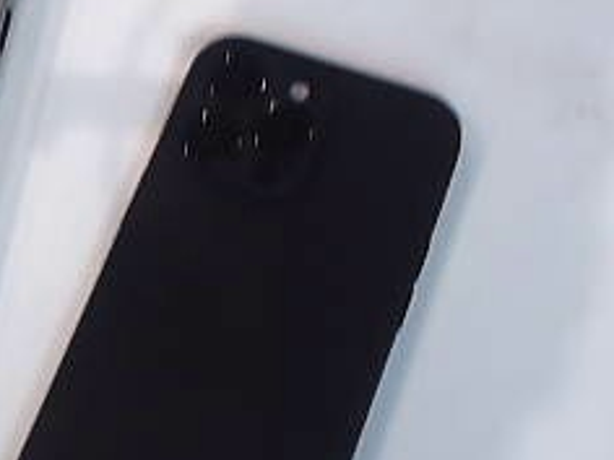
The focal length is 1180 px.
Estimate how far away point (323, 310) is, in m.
0.311
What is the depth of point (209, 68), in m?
0.342
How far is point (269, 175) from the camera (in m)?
0.325
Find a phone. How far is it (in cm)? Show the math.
Position in the image: (201, 417)
Edge pixels: (91, 295), (368, 406)
Size in pixels = √((368 - 91)² + (406 - 295)²) = 298 px
Actual size ≈ 7.8 cm
Depth = focal length · actual size / size in pixels = 1180 · 7.8 / 298 = 30.9 cm
